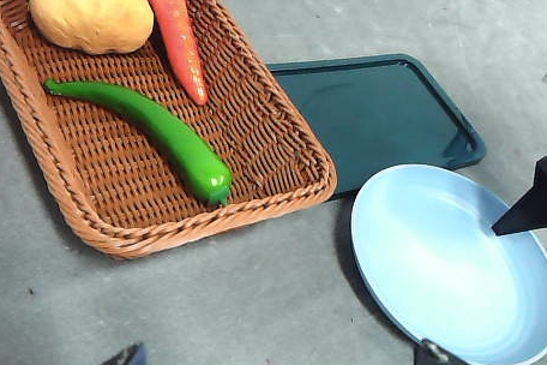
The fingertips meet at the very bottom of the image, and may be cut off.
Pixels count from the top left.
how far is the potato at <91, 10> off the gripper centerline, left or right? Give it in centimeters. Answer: Left 14.3 cm
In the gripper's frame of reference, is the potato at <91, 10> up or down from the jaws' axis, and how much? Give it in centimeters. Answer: Up 9.6 cm
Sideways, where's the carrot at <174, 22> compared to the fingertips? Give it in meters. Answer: Left 0.088 m
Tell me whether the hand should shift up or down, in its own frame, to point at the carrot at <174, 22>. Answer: Up
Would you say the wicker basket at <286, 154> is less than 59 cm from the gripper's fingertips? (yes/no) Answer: Yes
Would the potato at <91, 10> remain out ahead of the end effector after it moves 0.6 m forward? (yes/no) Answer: No
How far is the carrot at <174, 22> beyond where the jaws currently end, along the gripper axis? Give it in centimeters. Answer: 36.6 cm
